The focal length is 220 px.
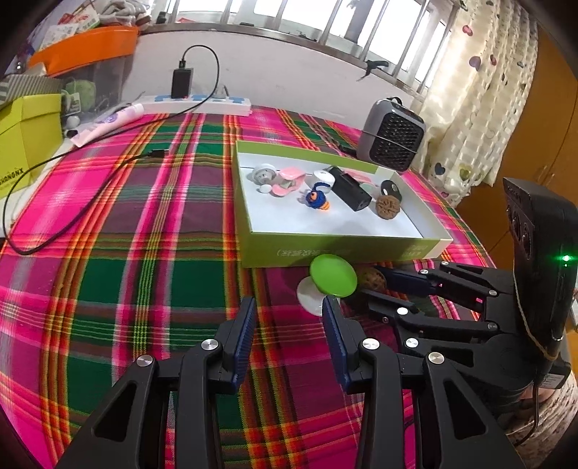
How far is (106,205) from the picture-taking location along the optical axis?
0.508 feet

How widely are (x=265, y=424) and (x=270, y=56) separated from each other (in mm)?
684

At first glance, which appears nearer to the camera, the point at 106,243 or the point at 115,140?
the point at 106,243

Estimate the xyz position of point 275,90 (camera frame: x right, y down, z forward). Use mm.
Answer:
(-37, -429, 507)

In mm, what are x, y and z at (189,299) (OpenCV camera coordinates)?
(-64, 35, 130)

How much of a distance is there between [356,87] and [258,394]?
747 mm

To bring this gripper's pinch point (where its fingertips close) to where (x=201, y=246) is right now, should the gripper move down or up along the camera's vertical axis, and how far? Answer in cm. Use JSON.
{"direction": "up", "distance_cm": 3.4}

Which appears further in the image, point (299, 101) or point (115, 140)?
point (299, 101)

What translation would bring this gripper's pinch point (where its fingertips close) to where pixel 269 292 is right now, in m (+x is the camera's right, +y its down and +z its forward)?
(-0.013, -0.002, 0.020)

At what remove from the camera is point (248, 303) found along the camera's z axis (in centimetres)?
10.6

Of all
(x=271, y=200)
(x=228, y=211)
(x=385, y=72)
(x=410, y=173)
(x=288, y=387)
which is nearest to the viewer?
(x=288, y=387)

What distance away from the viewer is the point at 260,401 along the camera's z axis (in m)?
0.101

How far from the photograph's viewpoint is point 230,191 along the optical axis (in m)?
0.211

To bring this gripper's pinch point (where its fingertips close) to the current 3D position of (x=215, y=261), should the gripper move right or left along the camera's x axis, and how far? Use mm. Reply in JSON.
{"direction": "left", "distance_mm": 52}

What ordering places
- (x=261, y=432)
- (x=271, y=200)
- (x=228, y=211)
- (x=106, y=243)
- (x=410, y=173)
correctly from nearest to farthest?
(x=261, y=432)
(x=106, y=243)
(x=228, y=211)
(x=271, y=200)
(x=410, y=173)

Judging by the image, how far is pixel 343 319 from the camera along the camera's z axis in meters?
0.096

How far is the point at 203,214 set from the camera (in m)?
0.181

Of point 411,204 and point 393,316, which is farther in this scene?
point 411,204

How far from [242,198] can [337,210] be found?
0.121 meters

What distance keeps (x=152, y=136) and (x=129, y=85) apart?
0.365 m

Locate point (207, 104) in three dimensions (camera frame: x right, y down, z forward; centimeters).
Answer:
(-15.7, -27.3, 34.8)

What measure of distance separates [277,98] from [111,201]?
54.0 centimetres

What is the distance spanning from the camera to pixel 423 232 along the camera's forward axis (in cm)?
25.9

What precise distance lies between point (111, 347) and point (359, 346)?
0.135 metres

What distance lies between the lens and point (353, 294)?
0.504 feet

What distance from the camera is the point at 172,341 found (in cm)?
10.9

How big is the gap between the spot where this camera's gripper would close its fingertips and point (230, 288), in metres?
0.042
